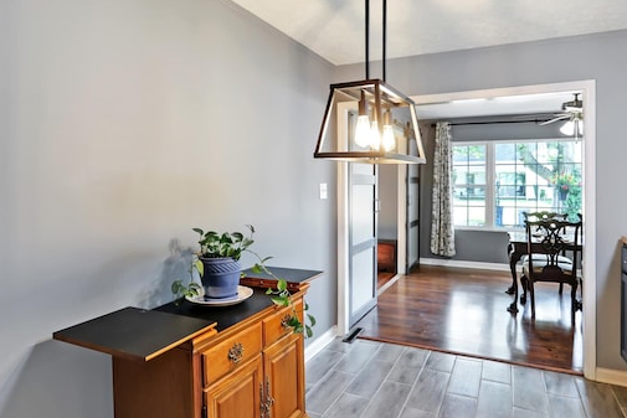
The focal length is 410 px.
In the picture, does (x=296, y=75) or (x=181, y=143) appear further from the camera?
(x=296, y=75)

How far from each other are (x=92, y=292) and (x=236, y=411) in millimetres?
714

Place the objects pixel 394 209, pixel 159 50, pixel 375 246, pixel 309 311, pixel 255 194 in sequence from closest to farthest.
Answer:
pixel 159 50, pixel 255 194, pixel 309 311, pixel 375 246, pixel 394 209

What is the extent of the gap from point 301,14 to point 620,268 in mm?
2674

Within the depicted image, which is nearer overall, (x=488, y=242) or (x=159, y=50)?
(x=159, y=50)

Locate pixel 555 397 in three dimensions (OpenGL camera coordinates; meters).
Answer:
(1.50, -1.17, -2.68)

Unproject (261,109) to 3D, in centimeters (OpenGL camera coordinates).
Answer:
(-33, 63, -256)

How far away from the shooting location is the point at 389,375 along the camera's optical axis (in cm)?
295

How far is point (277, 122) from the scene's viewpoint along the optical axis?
2731mm

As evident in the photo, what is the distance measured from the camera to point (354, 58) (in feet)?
11.1

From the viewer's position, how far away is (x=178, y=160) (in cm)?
192

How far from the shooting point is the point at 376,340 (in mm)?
3560

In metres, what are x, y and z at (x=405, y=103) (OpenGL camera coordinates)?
(0.39, 0.46, -1.78)

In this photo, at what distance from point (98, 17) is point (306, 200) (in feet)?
6.13

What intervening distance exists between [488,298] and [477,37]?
10.3ft

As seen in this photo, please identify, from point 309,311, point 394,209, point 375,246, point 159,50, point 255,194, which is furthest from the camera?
point 394,209

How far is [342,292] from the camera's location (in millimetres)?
3656

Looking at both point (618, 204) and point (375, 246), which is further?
point (375, 246)

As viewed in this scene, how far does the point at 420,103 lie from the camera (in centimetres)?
327

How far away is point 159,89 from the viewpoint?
1.82 m

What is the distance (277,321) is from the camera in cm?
190

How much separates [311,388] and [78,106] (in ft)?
7.09

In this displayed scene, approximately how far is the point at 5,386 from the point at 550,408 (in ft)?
9.01
